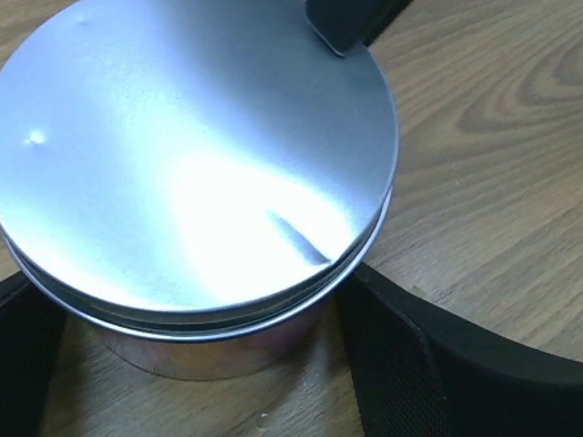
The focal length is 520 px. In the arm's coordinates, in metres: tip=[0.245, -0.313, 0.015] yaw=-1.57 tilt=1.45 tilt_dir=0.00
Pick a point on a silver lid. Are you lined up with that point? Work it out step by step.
Silver lid: pixel (188, 163)
Spot straight below the gripper: (200, 267)
Gap right in the picture ≈ -0.001 m
Gap up in the picture ≈ -0.007 m (measured parallel to the ground, though from here the point appears above the landing spot)
Picture right, in the arm's axes = (cos(yaw), sin(yaw)) = (cos(-1.57), sin(-1.57)) = (0.001, -1.000)
Picture up, in the arm's axes = (-sin(yaw), cos(yaw)) = (1.000, 0.001)
Move = gap right · picture right + gap up · picture up = -0.001 · (0.001, -1.000) + (-0.007) · (1.000, 0.001) = (-0.007, 0.001) m
New position = tip + move = (0.245, -0.313) + (-0.007, 0.001) = (0.238, -0.312) m
Length of the move = √((-0.007)² + 0.001²) = 0.007 m
Lined up (within 0.02 m)? 0.007 < 0.02, so yes
